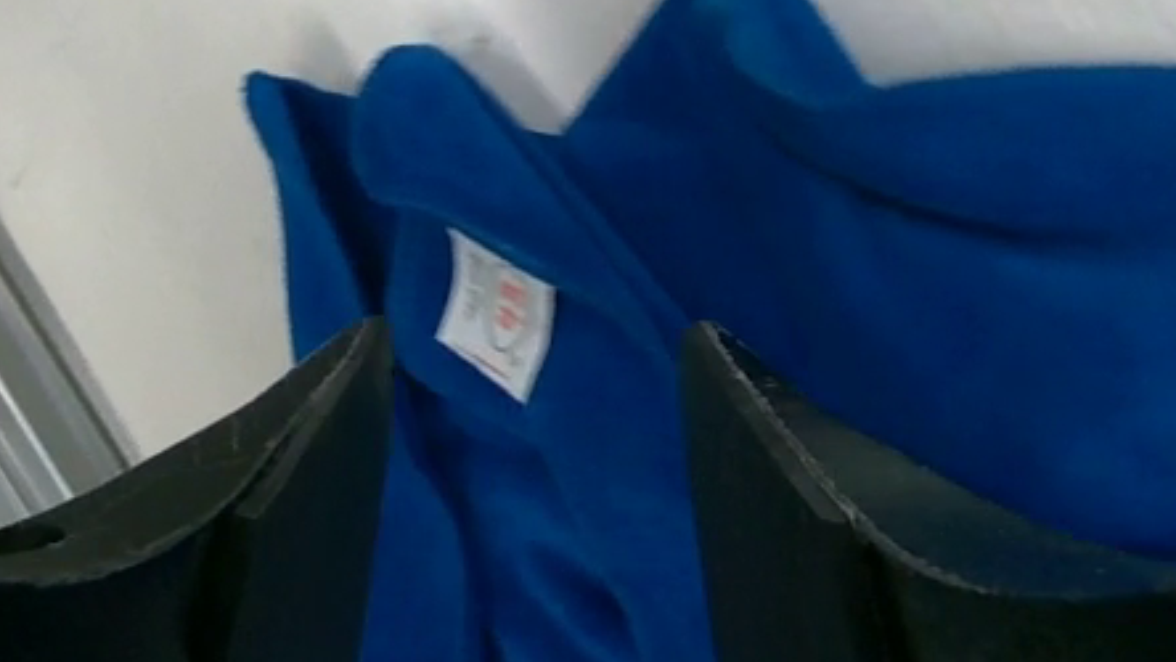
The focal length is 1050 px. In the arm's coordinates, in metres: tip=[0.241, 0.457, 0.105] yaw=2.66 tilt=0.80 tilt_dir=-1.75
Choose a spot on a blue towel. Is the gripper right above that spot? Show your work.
Blue towel: at (1071, 282)
Where the gripper would land: (638, 262)
Offset right in the image ~ 0.083 m
Offset up in the image ~ 0.001 m
Image right, in the arm's axes = (cos(yaw), sin(yaw)) = (cos(2.66), sin(2.66)) = (-0.886, 0.463)
Image up, in the arm's axes = (-sin(yaw), cos(yaw)) = (-0.463, -0.886)
Move = offset right * image right + offset up * image up = 0.083 * (-0.886, 0.463) + 0.001 * (-0.463, -0.886) = (-0.074, 0.038) m
Target = tip + move = (0.241, 0.457) + (-0.074, 0.038) = (0.167, 0.495) m
Length of the move = sqrt((-0.074)**2 + 0.038**2) = 0.083 m
Lined up (within 0.02 m)? 0.083 >= 0.02, so no
